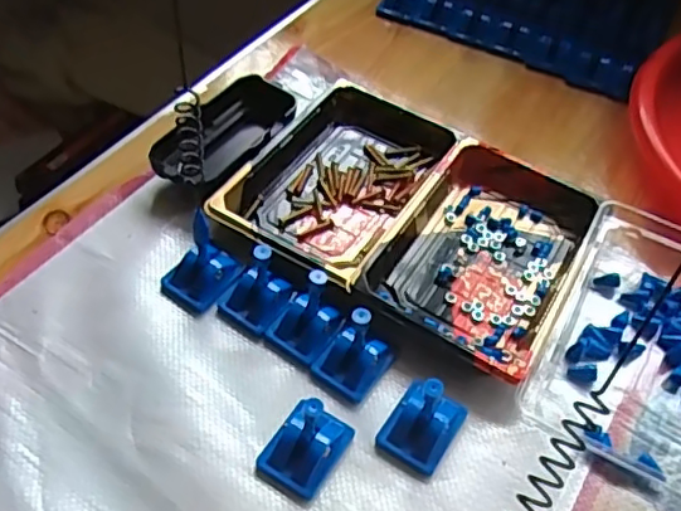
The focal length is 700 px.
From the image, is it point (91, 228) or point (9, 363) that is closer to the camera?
point (9, 363)

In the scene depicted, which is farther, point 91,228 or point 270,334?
point 91,228

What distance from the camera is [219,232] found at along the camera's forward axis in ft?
1.467

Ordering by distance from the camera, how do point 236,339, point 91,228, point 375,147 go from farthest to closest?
point 375,147, point 91,228, point 236,339

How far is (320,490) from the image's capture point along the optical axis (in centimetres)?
35.0

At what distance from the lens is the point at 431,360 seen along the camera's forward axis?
1.314 feet

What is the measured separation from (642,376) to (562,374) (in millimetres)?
49

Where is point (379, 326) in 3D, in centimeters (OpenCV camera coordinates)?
(2.2, 4.1, 40.3)

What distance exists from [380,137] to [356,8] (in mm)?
189

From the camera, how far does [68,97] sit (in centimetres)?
110.9

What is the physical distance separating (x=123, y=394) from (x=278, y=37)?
359mm

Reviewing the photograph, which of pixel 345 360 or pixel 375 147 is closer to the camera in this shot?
pixel 345 360

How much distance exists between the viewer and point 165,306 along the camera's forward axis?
415 mm

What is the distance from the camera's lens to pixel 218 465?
1.165ft

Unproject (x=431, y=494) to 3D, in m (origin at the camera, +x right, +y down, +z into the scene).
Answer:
(0.046, 0.120, 0.354)

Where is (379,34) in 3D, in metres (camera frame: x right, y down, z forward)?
(0.034, -0.194, 0.617)

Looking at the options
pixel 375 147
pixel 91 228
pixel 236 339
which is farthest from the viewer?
pixel 375 147

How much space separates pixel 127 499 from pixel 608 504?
0.239 metres

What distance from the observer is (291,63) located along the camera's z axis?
565 mm

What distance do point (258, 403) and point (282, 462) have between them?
0.039 meters

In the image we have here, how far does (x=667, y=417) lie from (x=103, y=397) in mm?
310

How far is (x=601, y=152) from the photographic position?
0.535 m

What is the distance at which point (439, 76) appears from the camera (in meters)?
0.585
